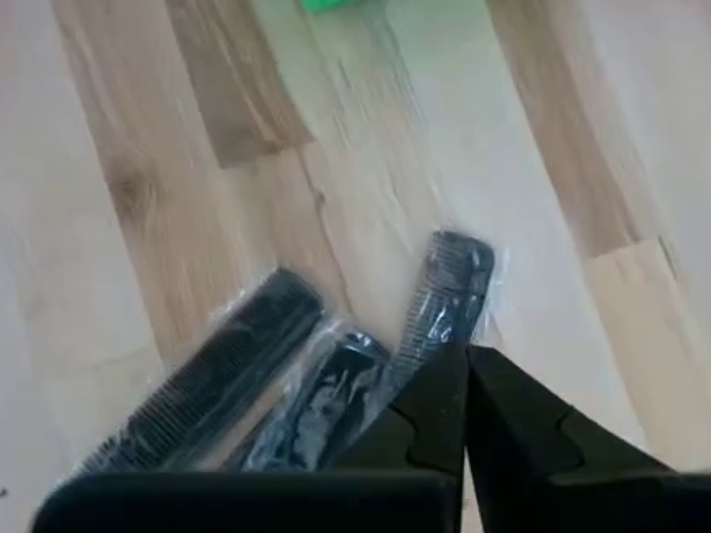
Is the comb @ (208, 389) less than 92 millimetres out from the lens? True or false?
False.
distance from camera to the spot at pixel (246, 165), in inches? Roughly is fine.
9 inches.
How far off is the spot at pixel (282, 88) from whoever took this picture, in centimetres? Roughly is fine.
23 centimetres.
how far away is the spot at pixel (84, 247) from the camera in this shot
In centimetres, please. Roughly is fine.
22 centimetres.
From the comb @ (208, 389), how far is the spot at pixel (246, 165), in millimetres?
90 millimetres.
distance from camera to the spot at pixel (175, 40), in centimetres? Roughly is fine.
23 centimetres.
